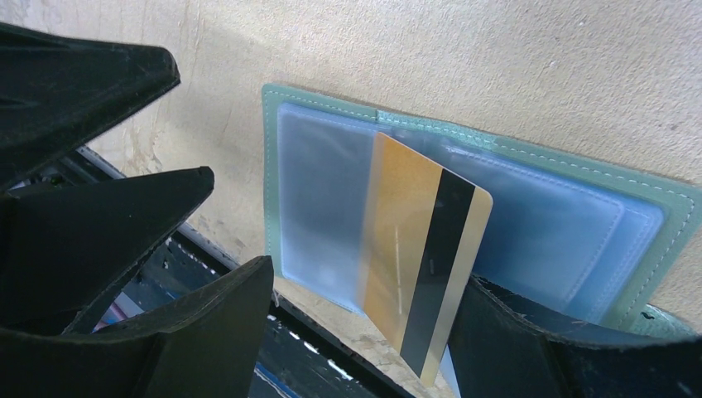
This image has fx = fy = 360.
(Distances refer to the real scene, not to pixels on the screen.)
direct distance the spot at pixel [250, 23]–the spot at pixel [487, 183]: 12 cm
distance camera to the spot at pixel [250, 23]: 16 cm
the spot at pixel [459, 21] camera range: 11 cm
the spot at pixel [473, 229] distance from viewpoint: 11 cm
